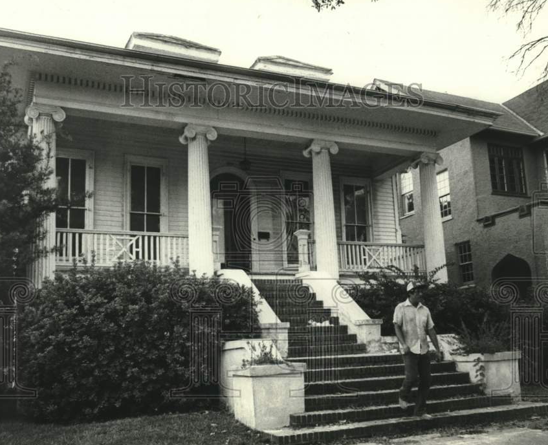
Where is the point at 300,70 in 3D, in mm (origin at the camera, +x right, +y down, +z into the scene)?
(750, -4317, 17045)

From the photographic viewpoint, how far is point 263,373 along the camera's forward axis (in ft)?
24.7

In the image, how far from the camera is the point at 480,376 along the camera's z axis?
9461 mm

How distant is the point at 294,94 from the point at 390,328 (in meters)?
5.28

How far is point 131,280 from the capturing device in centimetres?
935

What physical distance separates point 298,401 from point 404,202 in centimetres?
1770

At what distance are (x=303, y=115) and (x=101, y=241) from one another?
5.25 metres

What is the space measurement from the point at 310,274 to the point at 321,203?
5.40ft

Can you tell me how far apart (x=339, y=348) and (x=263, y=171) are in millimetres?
6940

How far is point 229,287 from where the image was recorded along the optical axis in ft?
32.3

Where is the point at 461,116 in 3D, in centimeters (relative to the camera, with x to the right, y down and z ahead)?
(441, -250, 1419)

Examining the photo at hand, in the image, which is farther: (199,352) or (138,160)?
(138,160)

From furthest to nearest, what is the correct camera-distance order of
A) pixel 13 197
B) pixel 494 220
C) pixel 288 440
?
pixel 494 220 → pixel 13 197 → pixel 288 440

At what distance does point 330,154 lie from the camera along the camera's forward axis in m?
15.4

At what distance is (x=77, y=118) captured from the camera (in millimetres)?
13252

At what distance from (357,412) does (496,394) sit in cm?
277

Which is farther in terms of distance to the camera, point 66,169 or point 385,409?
point 66,169

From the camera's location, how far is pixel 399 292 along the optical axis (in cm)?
1203

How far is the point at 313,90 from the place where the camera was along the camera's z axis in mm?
12772

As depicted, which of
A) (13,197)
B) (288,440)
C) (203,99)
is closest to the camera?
(288,440)

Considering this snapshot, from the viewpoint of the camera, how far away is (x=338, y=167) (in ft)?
55.7

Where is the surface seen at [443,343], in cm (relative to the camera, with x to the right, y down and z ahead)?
(290, 207, 1024)

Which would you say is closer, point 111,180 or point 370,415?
point 370,415
